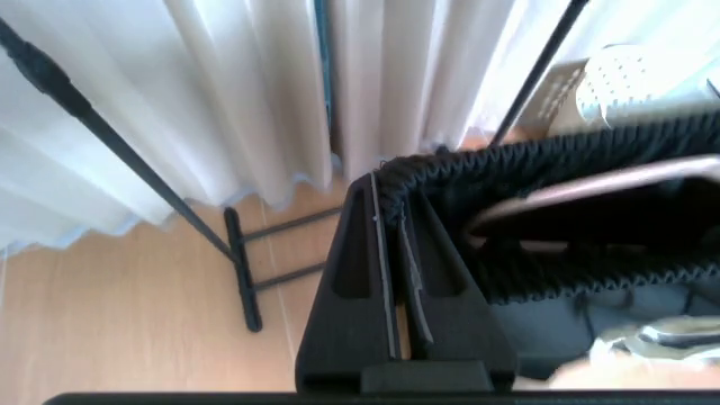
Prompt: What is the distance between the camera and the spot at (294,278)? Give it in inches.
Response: 44.7 inches.

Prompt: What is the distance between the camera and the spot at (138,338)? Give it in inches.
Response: 42.7 inches.

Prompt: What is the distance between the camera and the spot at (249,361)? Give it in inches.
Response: 41.1 inches.

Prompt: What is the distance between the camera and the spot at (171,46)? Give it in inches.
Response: 25.8 inches.

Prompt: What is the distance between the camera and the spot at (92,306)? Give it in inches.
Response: 44.4 inches.

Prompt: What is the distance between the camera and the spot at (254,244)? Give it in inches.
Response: 47.0 inches.

